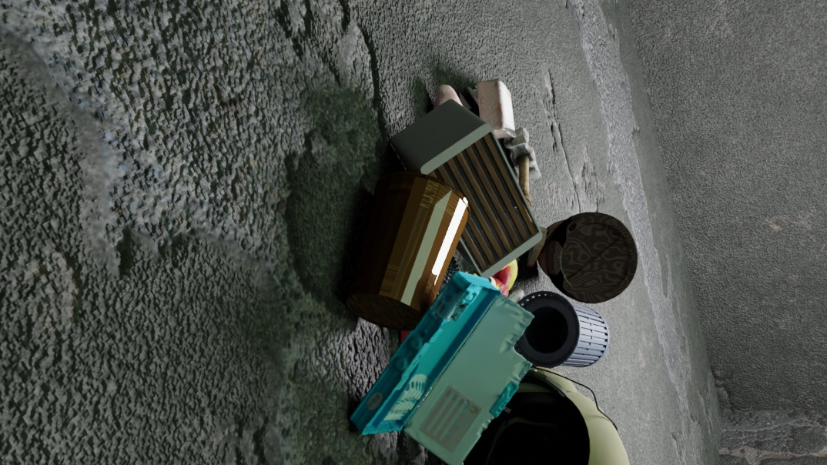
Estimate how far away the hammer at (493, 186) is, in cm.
128.6
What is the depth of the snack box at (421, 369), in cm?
99.9
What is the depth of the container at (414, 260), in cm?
90.5
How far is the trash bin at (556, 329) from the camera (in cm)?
138.6
